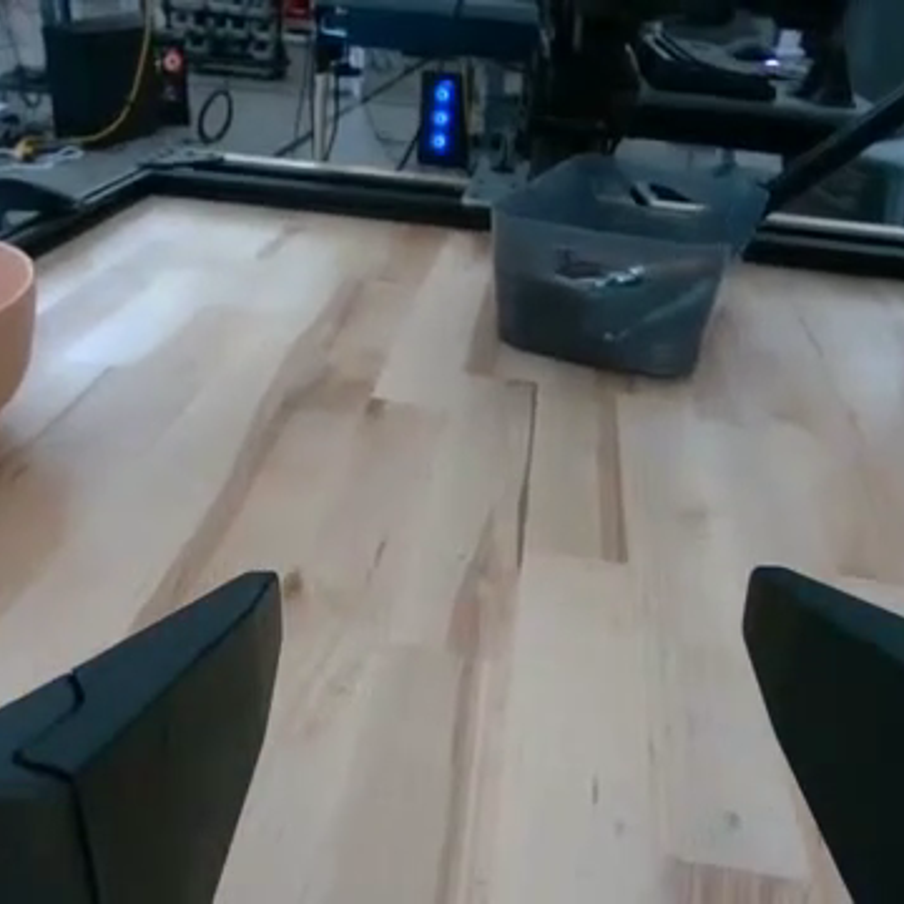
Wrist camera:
[INFO] side shift to align with the black bin at (606, 277): right by 8.1 cm
[INFO] the black bin at (606, 277) depth: 45.6 cm
